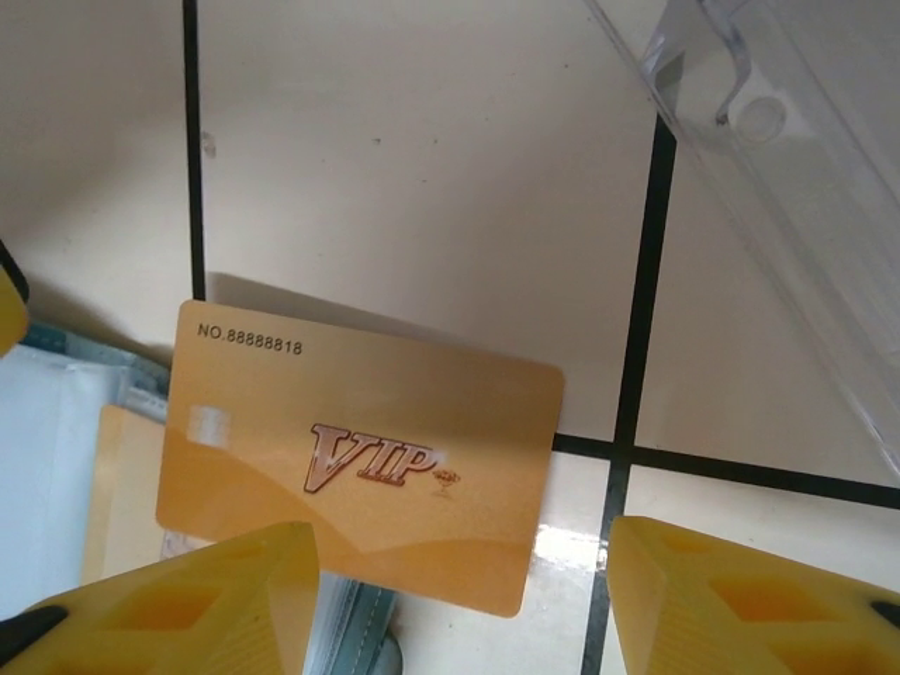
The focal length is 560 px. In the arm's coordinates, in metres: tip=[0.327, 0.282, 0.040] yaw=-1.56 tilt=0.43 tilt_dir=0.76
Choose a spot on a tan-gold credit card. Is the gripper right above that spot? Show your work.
Tan-gold credit card: pixel (363, 450)
Where the gripper would land: (492, 495)
Error right in the picture: about -0.027 m
Error up in the picture: about 0.008 m
Picture right, in the arm's axes = (cos(yaw), sin(yaw)) = (cos(-1.56), sin(-1.56)) = (0.011, -1.000)
Picture up, in the arm's axes = (-sin(yaw), cos(yaw)) = (1.000, 0.011)
Move = error right * picture right + error up * picture up = -0.027 * (0.011, -1.000) + 0.008 * (1.000, 0.011) = (0.008, 0.027) m
Target = tip + move = (0.327, 0.282) + (0.008, 0.027) = (0.335, 0.309) m
Distance to move = sqrt(0.008^2 + 0.027^2) = 0.028 m
Lined up (within 0.02 m)? 0.028 >= 0.02, so no
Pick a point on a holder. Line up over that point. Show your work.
Holder: pixel (56, 464)
Where the gripper would land: (492, 495)
Error right in the picture: about -0.112 m
Error up in the picture: about -0.003 m
Picture right, in the arm's axes = (cos(yaw), sin(yaw)) = (cos(-1.56), sin(-1.56)) = (0.011, -1.000)
Picture up, in the arm's axes = (-sin(yaw), cos(yaw)) = (1.000, 0.011)
Move = error right * picture right + error up * picture up = -0.112 * (0.011, -1.000) + (-0.003) * (1.000, 0.011) = (-0.004, 0.112) m
Target = tip + move = (0.327, 0.282) + (-0.004, 0.112) = (0.323, 0.394) m
Distance to move = sqrt((-0.004)^2 + 0.112^2) = 0.112 m
Lined up already (within 0.02 m)? 0.112 >= 0.02, so no
